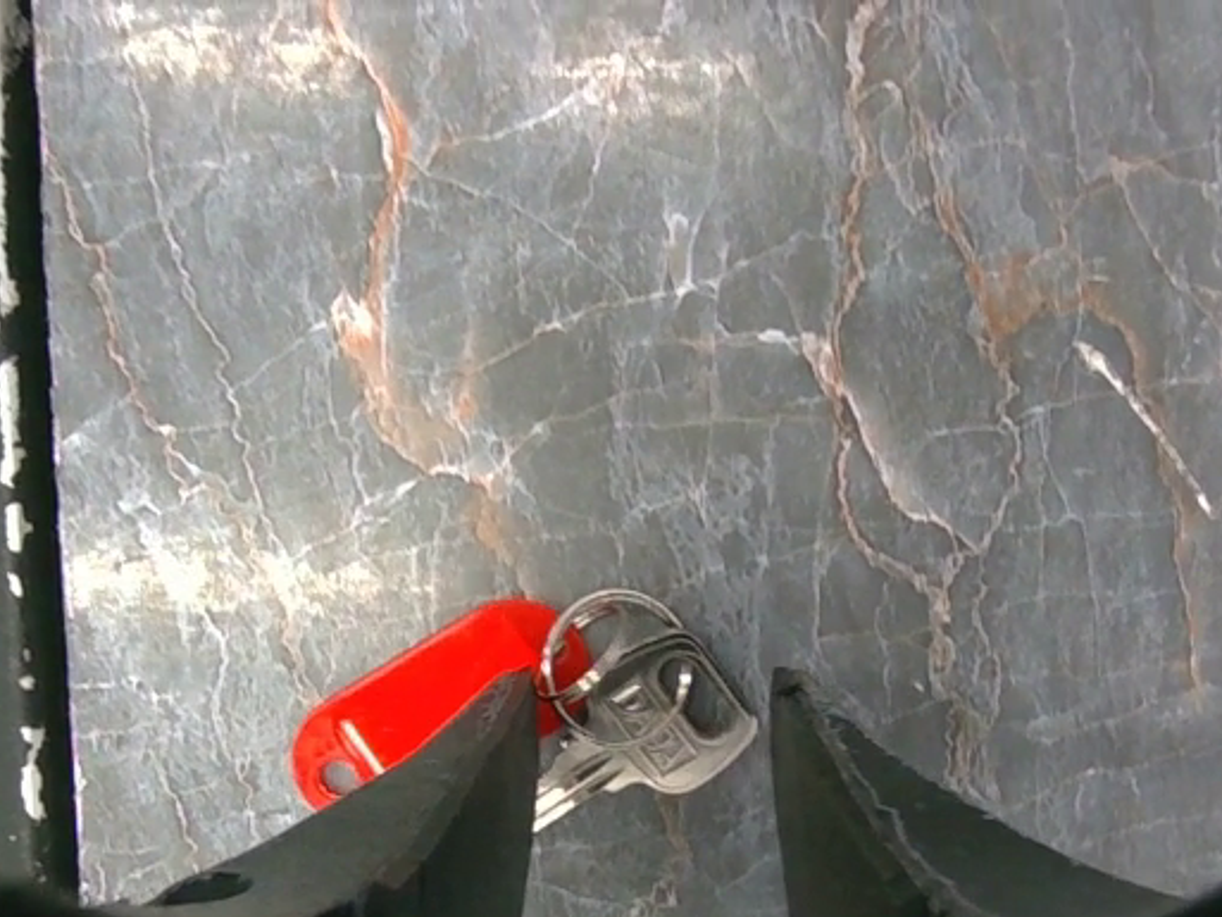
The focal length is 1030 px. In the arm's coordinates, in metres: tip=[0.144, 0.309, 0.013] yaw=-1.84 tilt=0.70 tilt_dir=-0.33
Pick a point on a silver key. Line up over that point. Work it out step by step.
Silver key: pixel (637, 749)
Where the gripper would land: (652, 683)
Error right in the image ≈ -0.002 m
Error up in the image ≈ -0.011 m
Image right, in the arm's axes = (cos(yaw), sin(yaw)) = (cos(-1.84), sin(-1.84)) = (-0.266, -0.964)
Image up, in the arm's axes = (-sin(yaw), cos(yaw)) = (0.964, -0.266)
Move = error right · image right + error up · image up = -0.002 · (-0.266, -0.964) + (-0.011) · (0.964, -0.266) = (-0.010, 0.005) m
New position = tip + move = (0.144, 0.309) + (-0.010, 0.005) = (0.134, 0.314) m
Length of the move = √((-0.010)² + 0.005²) = 0.011 m
Lined up before the move (within 0.02 m)? 0.011 < 0.02, so yes
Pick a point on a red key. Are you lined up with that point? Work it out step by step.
Red key: pixel (377, 720)
Where the gripper would land: (652, 683)
Error right in the image ≈ -0.040 m
Error up in the image ≈ -0.006 m
Image right, in the arm's axes = (cos(yaw), sin(yaw)) = (cos(-1.84), sin(-1.84)) = (-0.266, -0.964)
Image up, in the arm's axes = (-sin(yaw), cos(yaw)) = (0.964, -0.266)
Move = error right · image right + error up · image up = -0.040 · (-0.266, -0.964) + (-0.006) · (0.964, -0.266) = (0.005, 0.040) m
New position = tip + move = (0.144, 0.309) + (0.005, 0.040) = (0.149, 0.349) m
Length of the move = √(0.005² + 0.040²) = 0.040 m
Lined up (within 0.02 m)? 0.040 ≥ 0.02, so no
